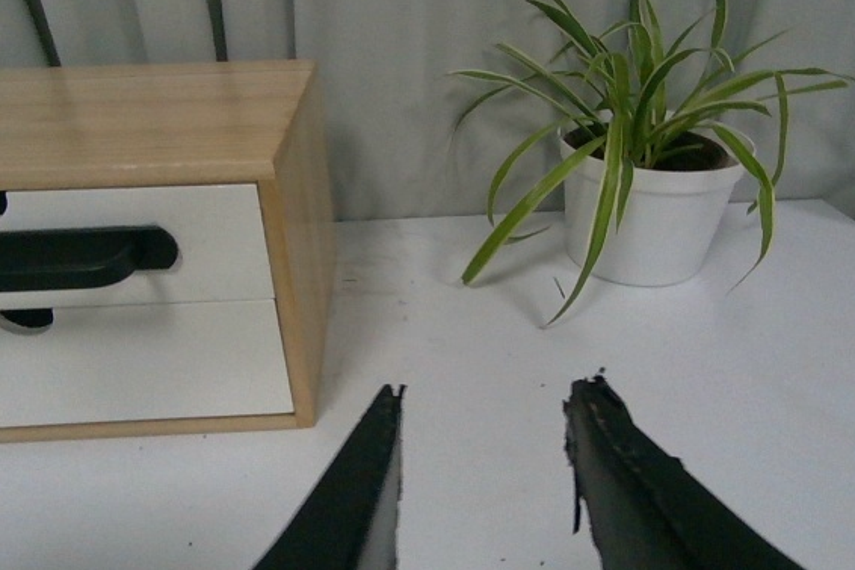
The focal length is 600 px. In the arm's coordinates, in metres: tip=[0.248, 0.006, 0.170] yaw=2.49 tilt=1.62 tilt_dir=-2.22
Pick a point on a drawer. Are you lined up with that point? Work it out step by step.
Drawer: at (221, 254)
Spot straight below the gripper: below the image
Error right in the image ≈ -0.122 m
Error up in the image ≈ 0.237 m
Image right, in the arm's axes = (cos(yaw), sin(yaw)) = (cos(2.49), sin(2.49)) = (-0.795, 0.606)
Image up, in the arm's axes = (-sin(yaw), cos(yaw)) = (-0.606, -0.795)
Move = error right · image right + error up · image up = -0.122 · (-0.795, 0.606) + 0.237 · (-0.606, -0.795) = (-0.047, -0.262) m
Goal = tip + move = (0.248, 0.006) + (-0.047, -0.262) = (0.201, -0.256) m
Distance to move = √((-0.047)² + (-0.262)²) = 0.266 m
Lined up (within 0.02 m)? 0.266 ≥ 0.02, so no
